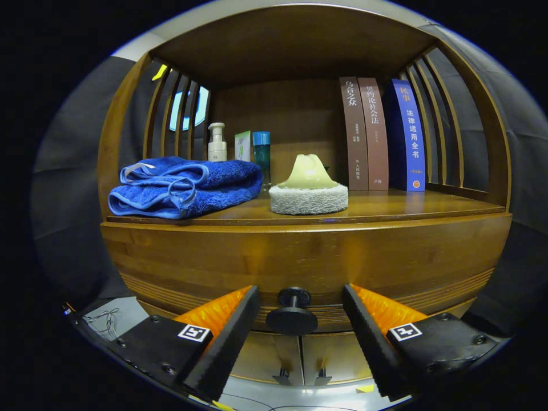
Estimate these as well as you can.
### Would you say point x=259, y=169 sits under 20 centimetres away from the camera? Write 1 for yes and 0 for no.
0

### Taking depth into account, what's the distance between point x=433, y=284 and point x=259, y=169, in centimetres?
29.0 centimetres.

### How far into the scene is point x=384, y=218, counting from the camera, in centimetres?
12.3 centimetres.

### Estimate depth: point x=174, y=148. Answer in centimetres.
35.3 centimetres.

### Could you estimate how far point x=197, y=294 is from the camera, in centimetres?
15.1 centimetres.

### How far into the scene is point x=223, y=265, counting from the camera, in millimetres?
139 millimetres.

